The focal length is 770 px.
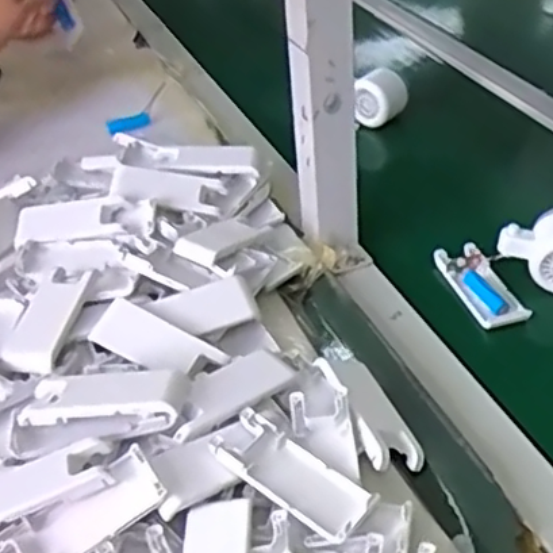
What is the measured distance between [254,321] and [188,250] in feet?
0.298

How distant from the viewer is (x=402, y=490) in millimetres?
478

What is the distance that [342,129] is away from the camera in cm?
62.7

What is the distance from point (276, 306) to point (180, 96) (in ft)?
1.284

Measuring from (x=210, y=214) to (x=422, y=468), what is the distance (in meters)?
0.314

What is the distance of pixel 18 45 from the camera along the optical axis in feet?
3.151

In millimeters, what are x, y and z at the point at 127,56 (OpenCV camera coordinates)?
(-212, -315, 1114)

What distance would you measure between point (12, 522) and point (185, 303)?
7.77 inches

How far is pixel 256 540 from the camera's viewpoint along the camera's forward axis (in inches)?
17.71

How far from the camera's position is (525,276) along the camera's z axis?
0.644 metres

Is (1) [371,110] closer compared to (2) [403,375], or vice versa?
(2) [403,375]

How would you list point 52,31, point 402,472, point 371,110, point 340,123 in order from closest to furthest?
point 402,472, point 340,123, point 371,110, point 52,31

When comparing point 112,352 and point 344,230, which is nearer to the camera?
point 112,352

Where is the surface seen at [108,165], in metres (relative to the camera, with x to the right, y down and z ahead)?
(-0.161, -0.107, 0.754)

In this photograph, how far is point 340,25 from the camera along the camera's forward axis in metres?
0.581

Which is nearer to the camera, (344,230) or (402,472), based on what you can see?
(402,472)

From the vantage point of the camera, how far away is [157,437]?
1.633 ft

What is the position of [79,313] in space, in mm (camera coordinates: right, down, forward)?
(-147, 27, 585)

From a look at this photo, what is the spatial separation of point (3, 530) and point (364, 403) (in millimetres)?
232

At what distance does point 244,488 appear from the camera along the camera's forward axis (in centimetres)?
48.8

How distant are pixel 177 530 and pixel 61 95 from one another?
2.443 feet

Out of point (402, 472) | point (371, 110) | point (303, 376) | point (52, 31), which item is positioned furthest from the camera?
point (52, 31)

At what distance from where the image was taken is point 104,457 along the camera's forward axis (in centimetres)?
47.7
